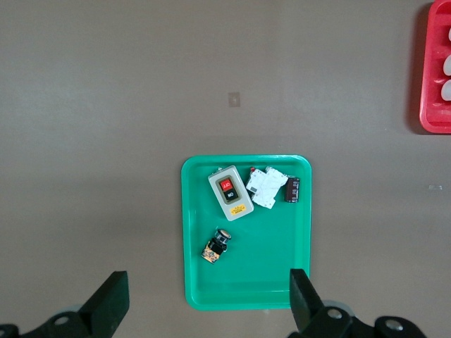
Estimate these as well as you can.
**Question:** Determine if the green tray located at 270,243 is positioned left of the end effector.
**Answer:** no

**Question:** Determine the axial distance between the fingertips and the green tray. Measure in m. Leave out the unit.
**Answer:** 0.418

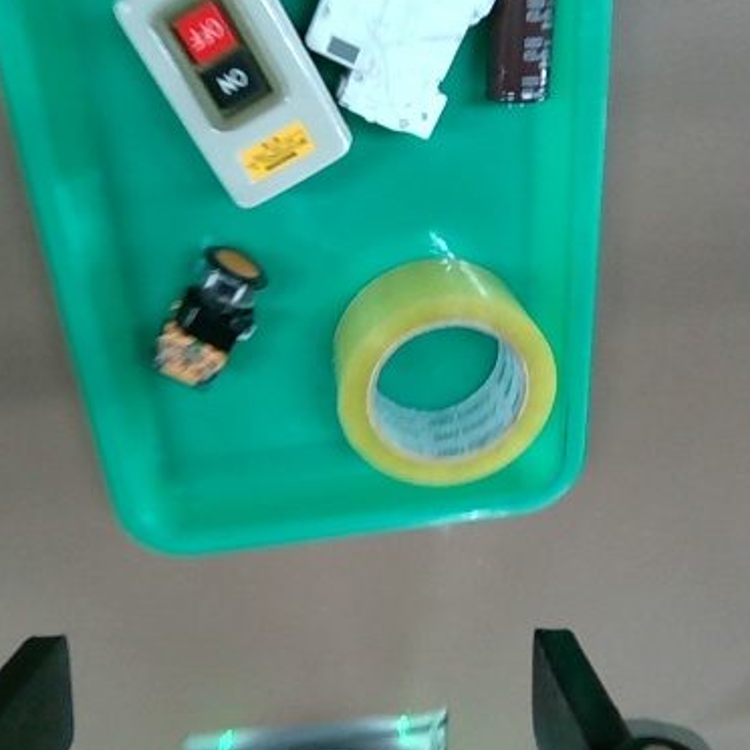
**Question:** Determine if the tape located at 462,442 is positioned left of the end effector.
**Answer:** no

**Question:** Determine the axial distance between the fingertips and the green tray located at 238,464. Measure in m. Leave out the unit.
**Answer:** 0.283

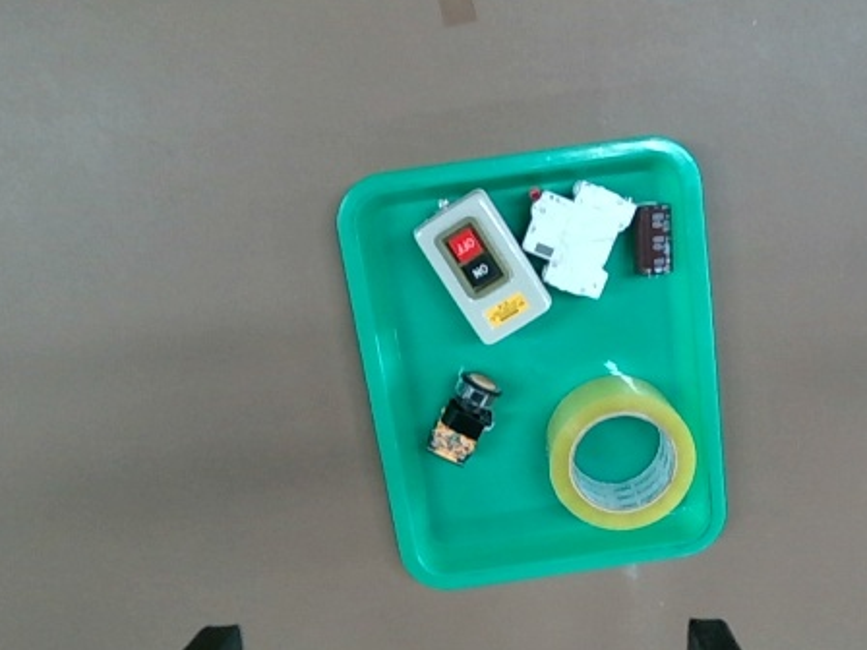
**Question:** Determine if the tape located at 641,500 is positioned left of the end effector.
**Answer:** no

**Question:** Determine the axial distance between the fingertips and the tape located at 641,500. Measure in m. Leave out the unit.
**Answer:** 0.412

